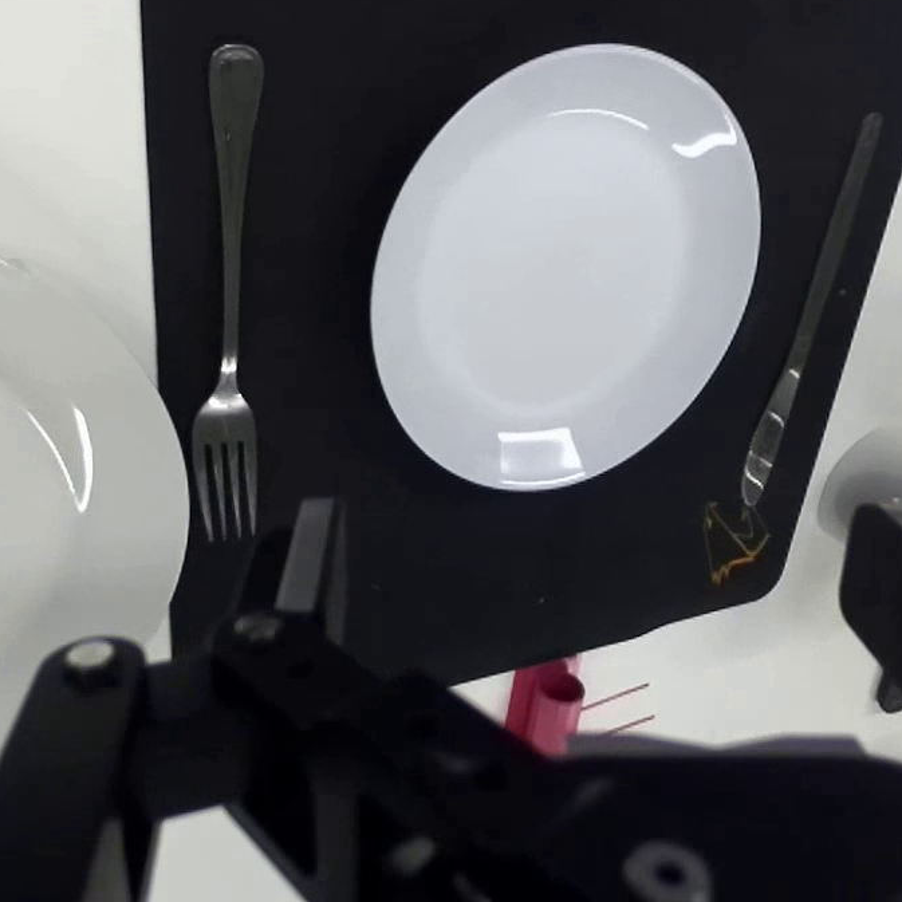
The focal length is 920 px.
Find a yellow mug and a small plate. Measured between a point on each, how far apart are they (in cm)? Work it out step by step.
Yellow mug: at (894, 472), depth ≈ 52.2 cm
Small plate: at (566, 260), depth ≈ 39.3 cm
Difference in the image plane ≈ 23.1 cm
Depth difference = 52.2 - 39.3 = 12.9 cm
Distance = sqrt(difference in the image plane^2 + depth difference^2) = sqrt(23.1^2 + 12.9^2) = 26.5 cm
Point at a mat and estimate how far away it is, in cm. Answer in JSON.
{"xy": [310, 205], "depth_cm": 33.9}
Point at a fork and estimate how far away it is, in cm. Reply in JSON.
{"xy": [231, 274], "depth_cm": 33.2}
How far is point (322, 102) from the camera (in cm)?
32.6
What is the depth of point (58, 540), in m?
0.348
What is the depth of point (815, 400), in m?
0.510
